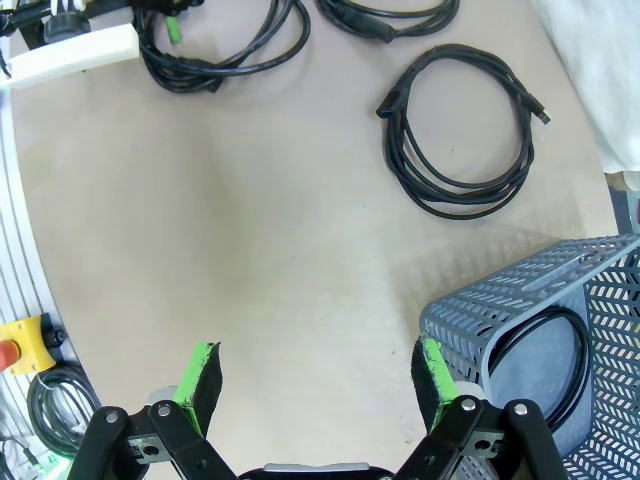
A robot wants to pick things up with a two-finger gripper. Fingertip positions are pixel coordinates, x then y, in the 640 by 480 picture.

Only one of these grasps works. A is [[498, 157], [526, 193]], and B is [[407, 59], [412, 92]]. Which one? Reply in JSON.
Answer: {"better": "A", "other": "finger_hits_object"}

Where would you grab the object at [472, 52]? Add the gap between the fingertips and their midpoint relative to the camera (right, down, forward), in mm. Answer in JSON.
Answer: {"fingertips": [[489, 165], [512, 210]], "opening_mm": 49, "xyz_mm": [170, -56, 307]}

